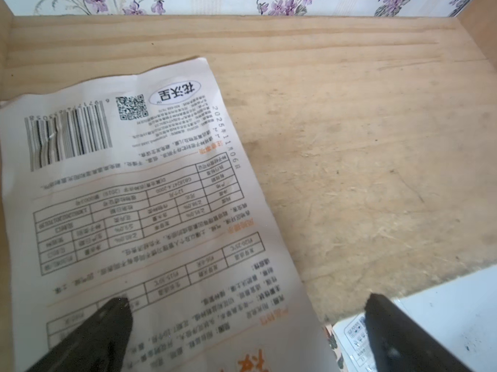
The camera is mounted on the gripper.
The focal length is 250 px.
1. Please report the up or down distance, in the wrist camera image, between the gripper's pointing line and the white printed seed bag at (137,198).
That's 22 mm up, gripper frame.
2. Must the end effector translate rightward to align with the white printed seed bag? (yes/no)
No.
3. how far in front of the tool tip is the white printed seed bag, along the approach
Something like 37 mm.
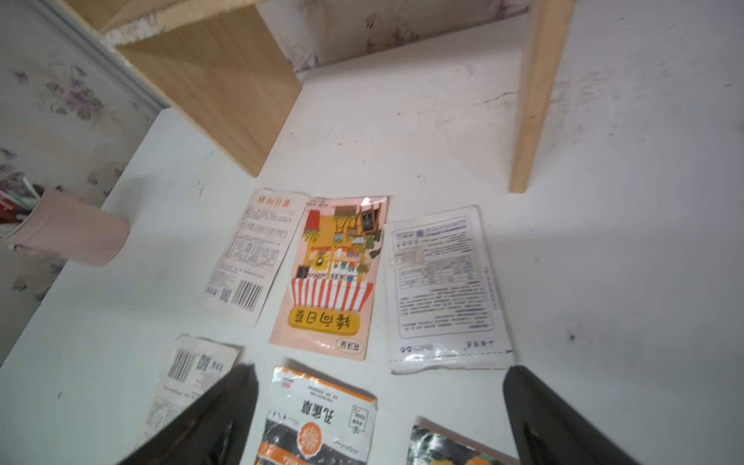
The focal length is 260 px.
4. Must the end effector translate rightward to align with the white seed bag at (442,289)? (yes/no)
Yes.
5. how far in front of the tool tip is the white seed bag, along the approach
Something like 144 mm.
